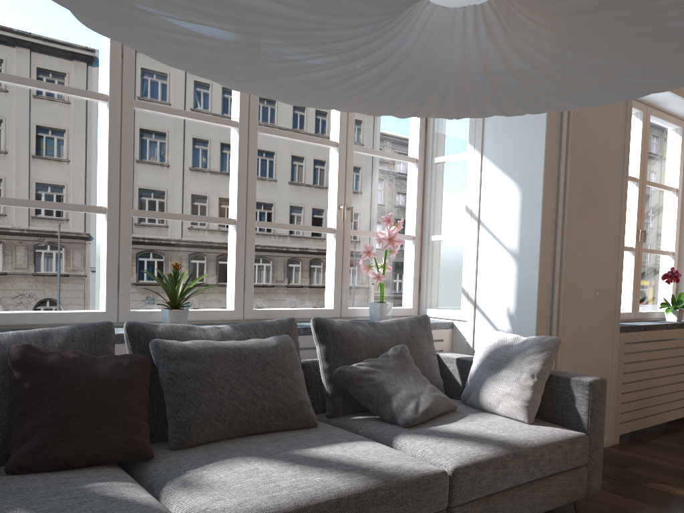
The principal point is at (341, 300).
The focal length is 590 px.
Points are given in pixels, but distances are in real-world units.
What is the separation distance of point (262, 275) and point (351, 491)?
166 feet

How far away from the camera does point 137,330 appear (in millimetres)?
2377

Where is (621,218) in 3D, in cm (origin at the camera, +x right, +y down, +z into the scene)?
(186, -55, 392)

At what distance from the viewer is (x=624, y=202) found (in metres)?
3.93

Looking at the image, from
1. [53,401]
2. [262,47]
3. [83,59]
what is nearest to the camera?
[262,47]

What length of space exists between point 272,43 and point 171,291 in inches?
82.8

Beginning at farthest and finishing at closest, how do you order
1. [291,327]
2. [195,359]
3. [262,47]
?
[291,327] → [195,359] → [262,47]

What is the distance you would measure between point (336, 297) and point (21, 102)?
184ft

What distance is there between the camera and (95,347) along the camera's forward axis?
223 centimetres

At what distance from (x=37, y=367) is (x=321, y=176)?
5154cm

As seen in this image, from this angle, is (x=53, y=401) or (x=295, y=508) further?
(x=53, y=401)

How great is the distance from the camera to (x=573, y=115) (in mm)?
3525

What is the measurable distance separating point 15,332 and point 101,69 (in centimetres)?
2665

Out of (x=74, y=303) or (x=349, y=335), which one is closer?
(x=349, y=335)

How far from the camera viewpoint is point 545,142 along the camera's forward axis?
11.1 ft

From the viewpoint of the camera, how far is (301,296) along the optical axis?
52.2 meters

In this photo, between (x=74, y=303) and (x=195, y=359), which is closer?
(x=195, y=359)

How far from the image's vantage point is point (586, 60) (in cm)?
92

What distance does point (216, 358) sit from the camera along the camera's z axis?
7.80 ft

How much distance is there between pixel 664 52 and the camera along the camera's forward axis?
2.85 feet

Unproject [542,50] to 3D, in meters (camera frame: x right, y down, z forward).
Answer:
(0.31, -0.39, 0.92)

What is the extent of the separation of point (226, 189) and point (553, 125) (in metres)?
50.4

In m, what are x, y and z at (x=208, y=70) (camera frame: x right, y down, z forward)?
(-0.24, -0.42, 1.07)
